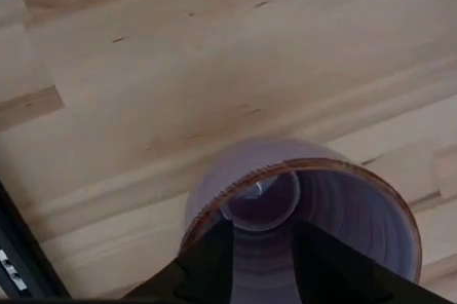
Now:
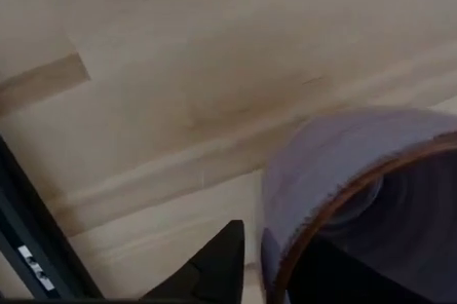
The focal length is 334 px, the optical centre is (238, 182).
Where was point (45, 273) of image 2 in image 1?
[19, 275]
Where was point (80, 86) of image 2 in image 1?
[56, 113]
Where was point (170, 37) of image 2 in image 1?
[134, 75]
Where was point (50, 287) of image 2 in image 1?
[23, 287]
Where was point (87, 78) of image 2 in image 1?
[63, 106]
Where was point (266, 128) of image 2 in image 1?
[214, 151]
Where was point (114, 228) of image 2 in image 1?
[82, 235]
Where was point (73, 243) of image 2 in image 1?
[44, 248]
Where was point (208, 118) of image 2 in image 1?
[165, 142]
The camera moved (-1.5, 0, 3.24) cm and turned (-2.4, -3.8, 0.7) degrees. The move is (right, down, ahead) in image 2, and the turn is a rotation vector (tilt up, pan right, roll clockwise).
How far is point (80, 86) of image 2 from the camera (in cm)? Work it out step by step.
Match in image 1: (56, 113)
Lens distortion: small
Without the rotation = (56, 113) rotated by (2.4, 3.8, -0.7) degrees = (81, 103)
Disparity in y = 103 − 86 = 17 px
Pixels from centre = 103 − 182 = -79 px
Depth = (focal length × move down − pixels from centre × move ahead) / disparity = (334 × 0 − (-79) × 3.24) / 17 = (0 − (-255.96)) / 17 = 255.96 / 17 = 15.1 cm
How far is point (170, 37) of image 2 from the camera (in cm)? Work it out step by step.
Match in image 1: (134, 75)
Lens distortion: small
Without the rotation = (134, 75) rotated by (2.4, 3.8, -0.7) degrees = (155, 63)
Disparity in y = 63 − 37 = 26 px
Pixels from centre = 63 − 182 = -119 px
Depth = (focal length × move down − pixels from centre × move ahead) / disparity = (334 × 0 − (-119) × 3.24) / 26 = (0 − (-385.56)) / 26 = 385.56 / 26 = 14.8 cm
